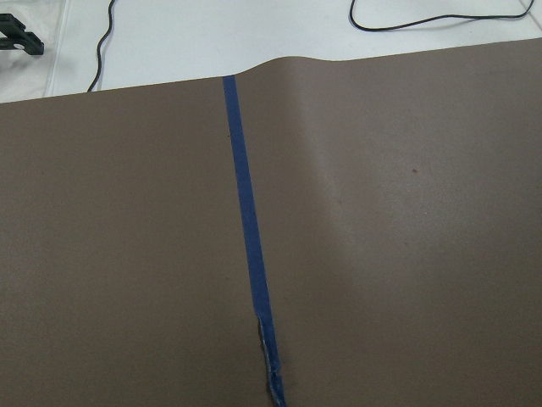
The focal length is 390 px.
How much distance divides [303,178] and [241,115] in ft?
0.246

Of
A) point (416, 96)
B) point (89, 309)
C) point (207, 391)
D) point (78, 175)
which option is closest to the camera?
point (207, 391)

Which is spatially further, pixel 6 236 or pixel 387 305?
pixel 6 236

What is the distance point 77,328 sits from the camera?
0.772 feet

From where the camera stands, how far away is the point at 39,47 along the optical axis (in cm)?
48.7

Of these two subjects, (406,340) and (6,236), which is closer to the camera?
(406,340)

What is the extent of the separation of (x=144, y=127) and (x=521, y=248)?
27.9 cm

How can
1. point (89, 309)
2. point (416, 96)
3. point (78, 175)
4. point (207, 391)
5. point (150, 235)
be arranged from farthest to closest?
point (416, 96), point (78, 175), point (150, 235), point (89, 309), point (207, 391)

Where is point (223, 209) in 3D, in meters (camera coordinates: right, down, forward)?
(-0.033, 0.002, 0.271)

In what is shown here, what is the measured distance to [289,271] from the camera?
0.817ft

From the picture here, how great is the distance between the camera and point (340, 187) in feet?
0.911

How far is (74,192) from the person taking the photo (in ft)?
0.920

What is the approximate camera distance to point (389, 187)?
0.277 meters

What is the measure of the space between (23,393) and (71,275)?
0.069 metres

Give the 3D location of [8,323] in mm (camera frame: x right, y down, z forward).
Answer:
(-160, 71, 237)

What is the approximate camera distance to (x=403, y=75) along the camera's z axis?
32.9cm

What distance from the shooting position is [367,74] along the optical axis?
330mm

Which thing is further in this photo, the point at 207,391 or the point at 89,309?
the point at 89,309

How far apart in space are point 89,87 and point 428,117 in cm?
38.3

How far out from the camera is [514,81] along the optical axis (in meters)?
0.324

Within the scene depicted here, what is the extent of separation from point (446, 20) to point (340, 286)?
45.3 cm

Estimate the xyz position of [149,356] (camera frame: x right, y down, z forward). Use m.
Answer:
(-0.070, 0.087, 0.227)

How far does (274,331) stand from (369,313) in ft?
0.189
